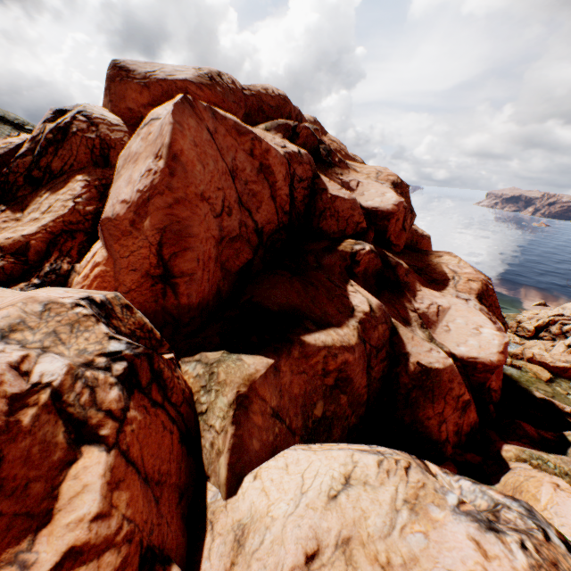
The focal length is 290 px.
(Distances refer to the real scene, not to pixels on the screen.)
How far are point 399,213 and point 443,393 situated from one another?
58.3 feet

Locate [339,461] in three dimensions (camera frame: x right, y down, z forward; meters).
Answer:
(1.46, 4.75, 7.70)

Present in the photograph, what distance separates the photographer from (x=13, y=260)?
63.1 feet

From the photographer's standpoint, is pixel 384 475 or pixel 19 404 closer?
pixel 19 404

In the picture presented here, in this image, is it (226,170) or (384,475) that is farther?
(226,170)

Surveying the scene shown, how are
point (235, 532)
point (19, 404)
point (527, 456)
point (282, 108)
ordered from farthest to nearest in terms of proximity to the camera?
point (282, 108)
point (527, 456)
point (235, 532)
point (19, 404)

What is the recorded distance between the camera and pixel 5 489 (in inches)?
176

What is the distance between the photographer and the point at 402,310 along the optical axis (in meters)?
22.8

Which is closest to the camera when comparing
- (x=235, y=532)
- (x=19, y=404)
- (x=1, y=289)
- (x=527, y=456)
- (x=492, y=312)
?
(x=19, y=404)

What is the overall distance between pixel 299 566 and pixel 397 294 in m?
20.8

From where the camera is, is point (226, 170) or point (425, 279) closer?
point (226, 170)

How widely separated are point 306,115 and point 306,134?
16896mm

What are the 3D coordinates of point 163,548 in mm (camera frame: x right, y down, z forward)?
(-2623, 5658, 6148)

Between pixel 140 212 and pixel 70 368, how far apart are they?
953 centimetres

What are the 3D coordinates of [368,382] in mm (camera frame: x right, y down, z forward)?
(5212, 6114, 18031)

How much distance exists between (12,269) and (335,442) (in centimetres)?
2334

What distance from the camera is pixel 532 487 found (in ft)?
49.5

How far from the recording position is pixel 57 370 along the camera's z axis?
20.0 feet

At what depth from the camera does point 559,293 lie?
218 ft

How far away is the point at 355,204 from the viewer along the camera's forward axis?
2620 centimetres

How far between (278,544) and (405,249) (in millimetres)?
31672

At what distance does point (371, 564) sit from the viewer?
560 centimetres

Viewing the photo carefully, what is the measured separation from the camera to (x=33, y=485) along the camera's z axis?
4789 mm
